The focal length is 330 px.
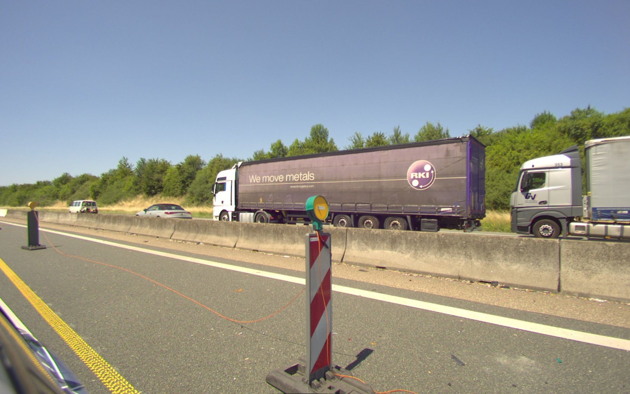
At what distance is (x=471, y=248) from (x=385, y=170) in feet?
28.0

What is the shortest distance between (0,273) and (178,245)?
4.74 meters

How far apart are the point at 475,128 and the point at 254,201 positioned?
28.9 meters

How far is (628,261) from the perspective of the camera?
15.1 ft

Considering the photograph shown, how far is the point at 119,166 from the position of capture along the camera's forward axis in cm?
7782

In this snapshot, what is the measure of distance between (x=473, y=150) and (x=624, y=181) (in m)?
6.09

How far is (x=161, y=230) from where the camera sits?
525 inches

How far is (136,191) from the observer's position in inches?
2778

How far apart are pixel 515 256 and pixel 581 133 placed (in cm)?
2585

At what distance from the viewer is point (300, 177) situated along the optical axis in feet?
56.7

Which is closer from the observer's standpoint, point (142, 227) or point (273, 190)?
point (142, 227)

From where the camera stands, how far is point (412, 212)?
13372mm

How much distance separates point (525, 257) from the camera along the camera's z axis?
5366mm

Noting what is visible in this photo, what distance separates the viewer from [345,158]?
15.6 metres

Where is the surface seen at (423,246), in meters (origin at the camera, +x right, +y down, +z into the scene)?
(2.22, 0.96, 6.43)

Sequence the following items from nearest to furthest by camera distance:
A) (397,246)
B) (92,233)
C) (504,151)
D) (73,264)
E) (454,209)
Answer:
(397,246) < (73,264) < (504,151) < (454,209) < (92,233)

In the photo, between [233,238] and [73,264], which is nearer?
[73,264]

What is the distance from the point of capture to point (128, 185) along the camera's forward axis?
7215cm

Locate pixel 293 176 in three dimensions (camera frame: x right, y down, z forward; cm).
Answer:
(-90, -100, 1764)

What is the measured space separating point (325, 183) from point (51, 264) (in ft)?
36.6

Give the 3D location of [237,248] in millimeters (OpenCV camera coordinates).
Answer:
(-2169, 1527, 9785)

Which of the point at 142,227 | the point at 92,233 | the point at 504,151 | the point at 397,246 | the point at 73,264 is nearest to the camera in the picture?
the point at 397,246

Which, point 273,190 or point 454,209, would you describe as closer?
point 454,209
